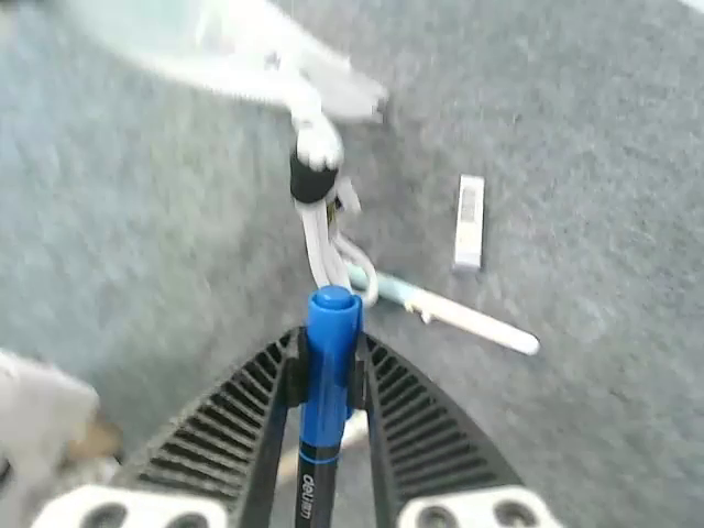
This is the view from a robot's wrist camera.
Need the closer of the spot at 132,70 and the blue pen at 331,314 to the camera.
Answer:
The blue pen at 331,314
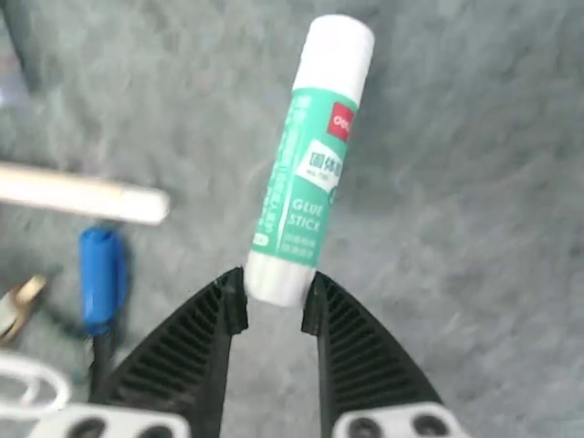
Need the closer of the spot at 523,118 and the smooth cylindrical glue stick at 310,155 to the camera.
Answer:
The smooth cylindrical glue stick at 310,155
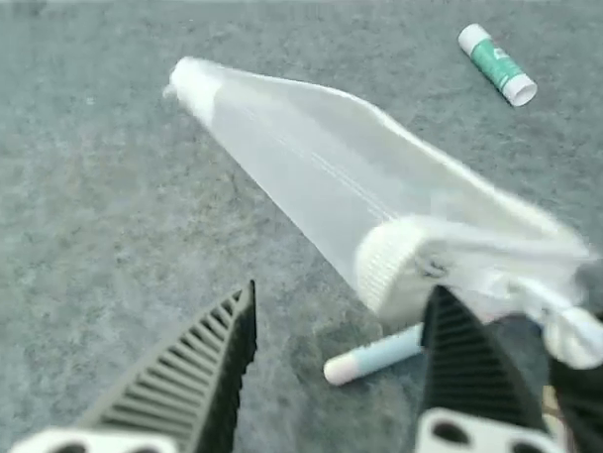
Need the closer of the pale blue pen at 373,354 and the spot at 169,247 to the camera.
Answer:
The pale blue pen at 373,354
